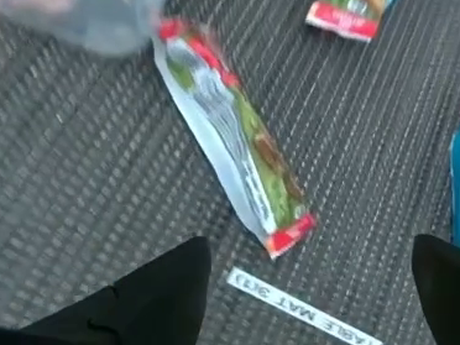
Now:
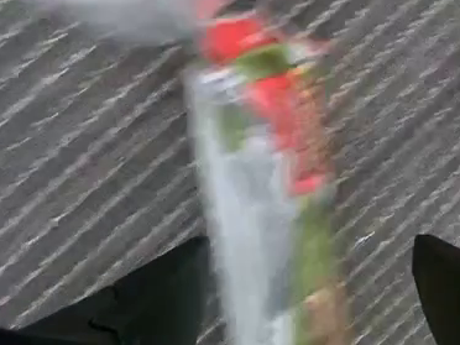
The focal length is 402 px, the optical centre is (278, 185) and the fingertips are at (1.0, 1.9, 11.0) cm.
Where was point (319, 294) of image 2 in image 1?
[259, 135]
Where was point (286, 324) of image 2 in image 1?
[249, 160]
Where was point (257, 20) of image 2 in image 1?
[181, 19]
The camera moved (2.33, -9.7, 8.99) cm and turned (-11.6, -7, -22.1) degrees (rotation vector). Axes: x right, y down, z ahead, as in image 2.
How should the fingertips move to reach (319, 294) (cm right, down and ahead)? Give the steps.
Same point in image 1: (259, 135)
Lens distortion: small
With the camera's turn undone = (259, 135) rotated by (11.6, 7, 22.1) degrees = (345, 56)
Shift in y = 56 − 294 = -238 px
Pixels from centre = 56 − 185 = -129 px
Depth = (focal length × move down − pixels from centre × move ahead) ÷ shift = (402 × (-9.7) − (-129) × 8.99) ÷ (-238) = (-3899.4 − (-1159.71)) ÷ (-238) = -2739.69 ÷ (-238) = 11.5 cm
Right of the camera = (x − centre x) × depth ÷ focal length = (319 − 278) × 11.5 ÷ 402 = 1.2 cm
Down from the camera = (y − centre y) × depth ÷ focal length = (294 − 185) × 11.5 ÷ 402 = 3.1 cm
Offset = (right, down, depth) − fingertips = (1.2, 3.1, 11.5) − (1.0, 1.9, 11.0) = (0.2, 1.2, 0.5) cm
Between the fingers? maybe
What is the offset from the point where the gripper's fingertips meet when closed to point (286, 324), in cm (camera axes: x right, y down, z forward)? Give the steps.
Same point in image 1: (249, 160)
Lens distortion: small
With the camera's turn undone = (249, 160) rotated by (11.6, 7, 22.1) degrees = (325, 78)
Shift in y = 78 − 324 = -246 px
Pixels from centre = 78 − 185 = -107 px
Depth = (focal length × move down − pixels from centre × move ahead) ÷ shift = (402 × (-9.7) − (-107) × 8.99) ÷ (-246) = (-3899.4 − (-961.93)) ÷ (-246) = -2937.47 ÷ (-246) = 11.9 cm
Right of the camera = (x − centre x) × depth ÷ focal length = (286 − 278) × 11.9 ÷ 402 = 0.2 cm
Down from the camera = (y − centre y) × depth ÷ focal length = (324 − 185) × 11.9 ÷ 402 = 4.1 cm
Offset = (right, down, depth) − fingertips = (0.2, 4.1, 11.9) − (1.0, 1.9, 11.0) = (-0.8, 2.2, 0.9) cm
Between the fingers? no
